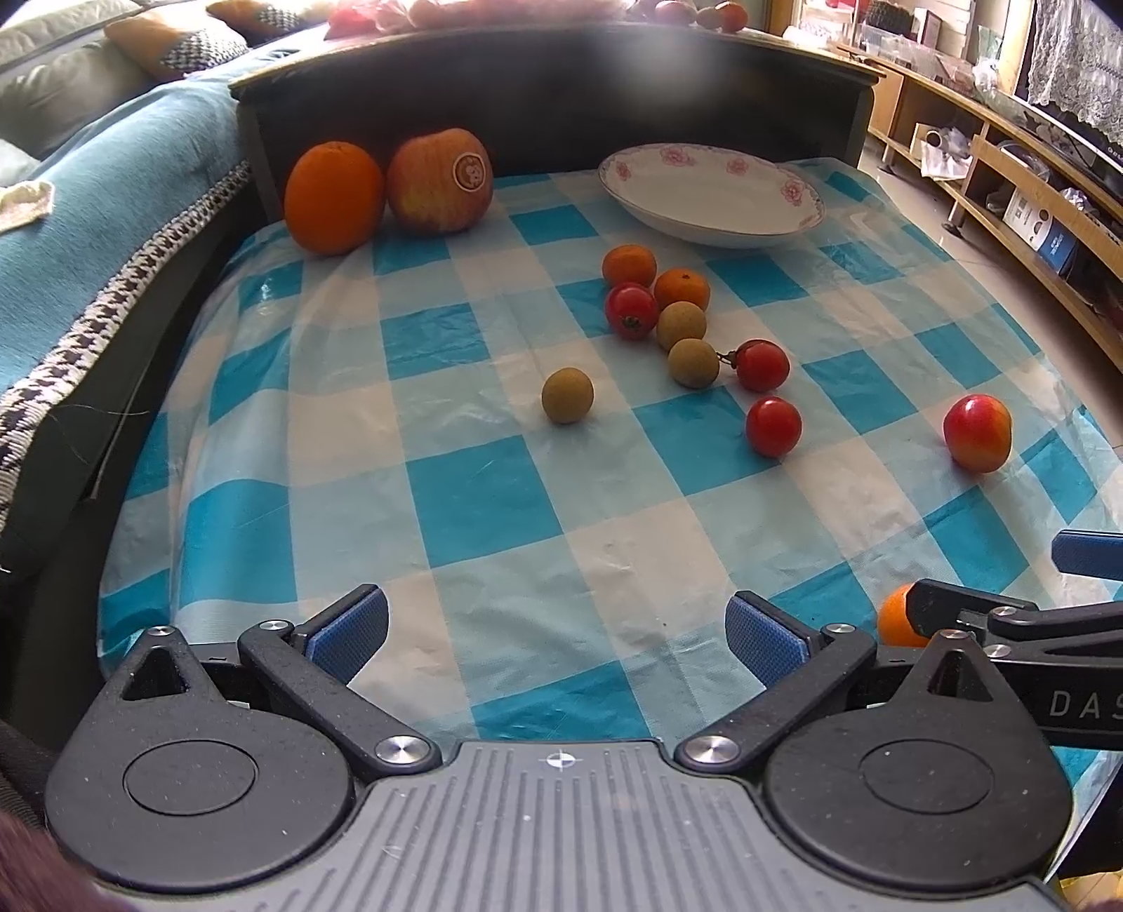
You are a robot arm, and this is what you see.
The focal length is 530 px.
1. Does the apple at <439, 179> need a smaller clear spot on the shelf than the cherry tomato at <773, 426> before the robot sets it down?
no
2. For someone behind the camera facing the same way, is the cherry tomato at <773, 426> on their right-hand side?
yes
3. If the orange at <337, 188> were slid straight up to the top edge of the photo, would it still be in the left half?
yes
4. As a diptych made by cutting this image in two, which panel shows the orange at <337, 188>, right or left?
left
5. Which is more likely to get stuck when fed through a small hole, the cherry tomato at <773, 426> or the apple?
the apple
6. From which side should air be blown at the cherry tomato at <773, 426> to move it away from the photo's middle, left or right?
left
